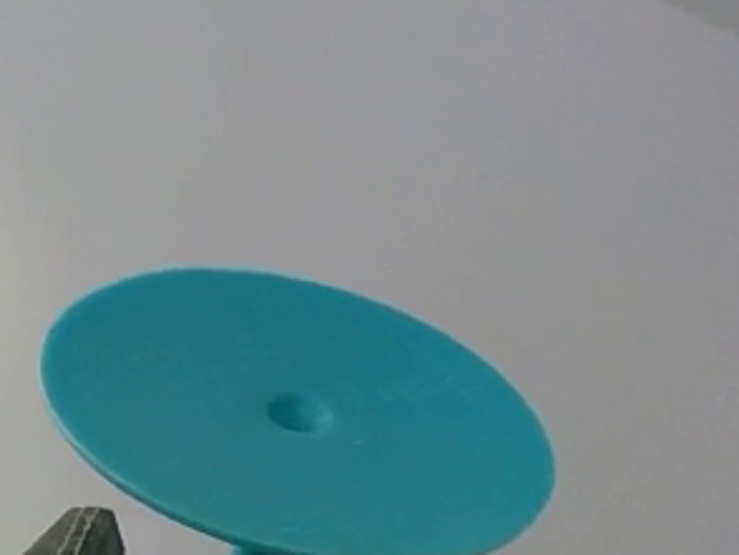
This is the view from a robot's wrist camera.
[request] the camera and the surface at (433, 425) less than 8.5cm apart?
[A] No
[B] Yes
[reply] [A]
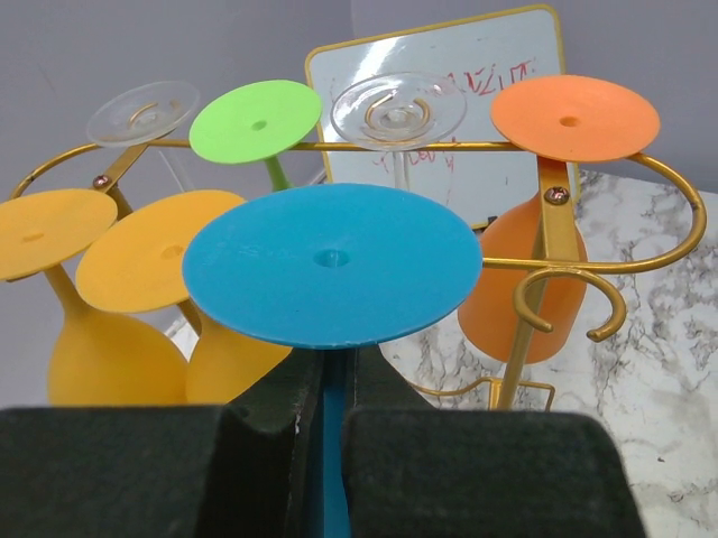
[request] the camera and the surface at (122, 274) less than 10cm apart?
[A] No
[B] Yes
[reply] [A]
